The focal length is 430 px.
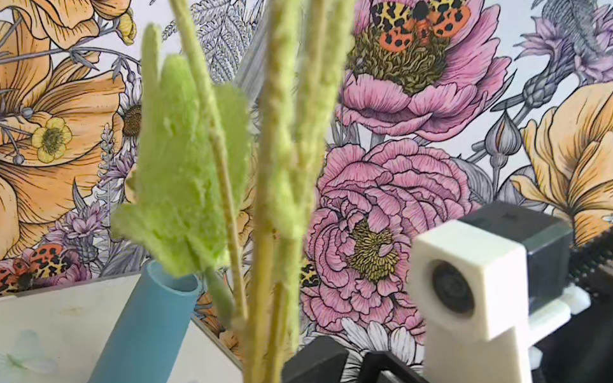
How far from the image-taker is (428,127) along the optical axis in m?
0.731

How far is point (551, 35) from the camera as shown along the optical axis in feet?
2.187

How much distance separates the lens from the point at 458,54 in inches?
28.20

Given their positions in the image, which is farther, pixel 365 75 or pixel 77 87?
pixel 365 75

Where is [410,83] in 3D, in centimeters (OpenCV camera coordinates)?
(16.4, -16.3, 74.4)

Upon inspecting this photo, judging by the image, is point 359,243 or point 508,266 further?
point 359,243

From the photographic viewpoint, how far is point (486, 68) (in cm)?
69.9

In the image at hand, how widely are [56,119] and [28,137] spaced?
4.4 cm

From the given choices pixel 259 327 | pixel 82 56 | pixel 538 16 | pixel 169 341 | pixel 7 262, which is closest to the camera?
pixel 259 327

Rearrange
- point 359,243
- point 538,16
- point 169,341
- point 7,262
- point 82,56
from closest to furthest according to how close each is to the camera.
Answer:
point 169,341, point 82,56, point 7,262, point 538,16, point 359,243

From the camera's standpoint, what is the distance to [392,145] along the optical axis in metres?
0.754

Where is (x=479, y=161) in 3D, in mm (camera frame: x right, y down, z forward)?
(259, -41, 699)

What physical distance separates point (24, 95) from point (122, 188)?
246mm

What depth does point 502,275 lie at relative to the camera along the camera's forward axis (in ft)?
0.462

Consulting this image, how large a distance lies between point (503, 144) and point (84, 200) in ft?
2.195

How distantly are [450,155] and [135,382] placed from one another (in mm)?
559

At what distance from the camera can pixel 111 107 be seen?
0.643m

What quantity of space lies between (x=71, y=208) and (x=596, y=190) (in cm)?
78.2

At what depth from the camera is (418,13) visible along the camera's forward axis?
74.3cm

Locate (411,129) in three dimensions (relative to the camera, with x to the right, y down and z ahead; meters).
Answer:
(0.166, -0.093, 0.742)

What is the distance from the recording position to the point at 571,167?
2.138ft

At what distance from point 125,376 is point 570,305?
0.482 meters

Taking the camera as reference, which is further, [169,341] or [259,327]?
[169,341]
